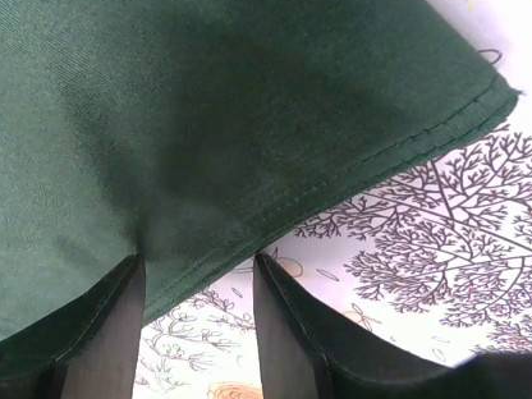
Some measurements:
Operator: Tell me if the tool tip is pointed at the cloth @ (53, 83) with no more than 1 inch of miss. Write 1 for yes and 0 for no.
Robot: 0
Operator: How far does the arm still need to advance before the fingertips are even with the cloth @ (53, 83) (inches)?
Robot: 0.6 inches
